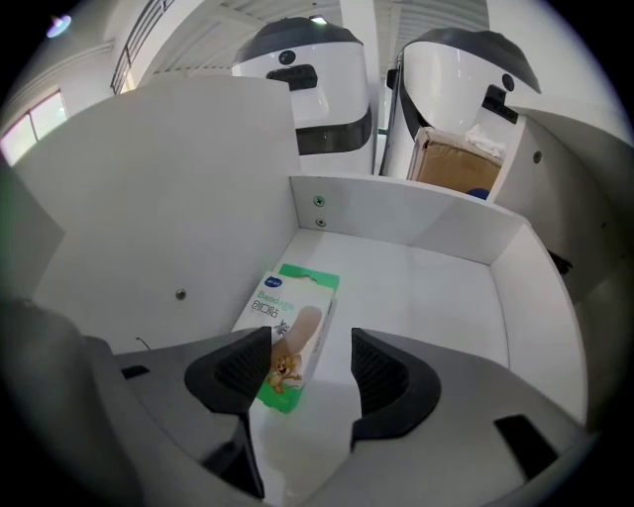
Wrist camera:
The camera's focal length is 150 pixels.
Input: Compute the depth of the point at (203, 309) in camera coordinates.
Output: 4.2 inches.
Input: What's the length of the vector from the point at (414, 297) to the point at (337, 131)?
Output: 21.4 inches.
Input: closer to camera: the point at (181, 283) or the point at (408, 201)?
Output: The point at (181, 283).
